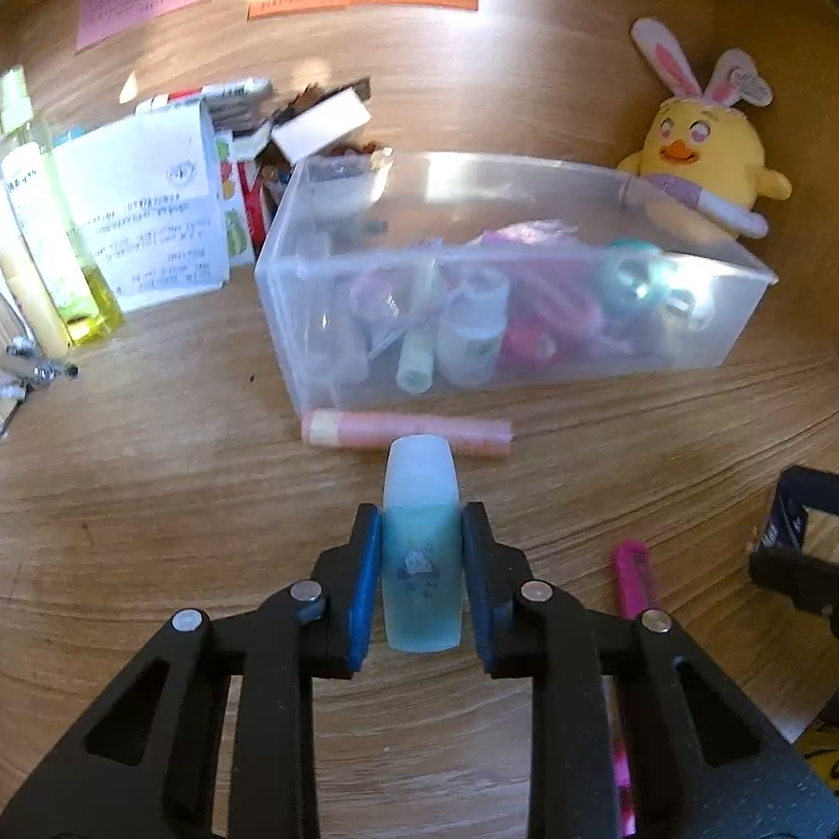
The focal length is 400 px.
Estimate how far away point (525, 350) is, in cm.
16.3
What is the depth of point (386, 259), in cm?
11.6
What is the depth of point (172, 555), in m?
0.124
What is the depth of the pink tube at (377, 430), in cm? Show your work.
True size ≈ 8.2 cm
Edges: (301, 426), (511, 438)
Apparent size = √((511 - 301)² + (438 - 426)²) = 210 px
Depth = focal length · true size / apparent size = 400 · 8.2 / 210 = 15.6 cm
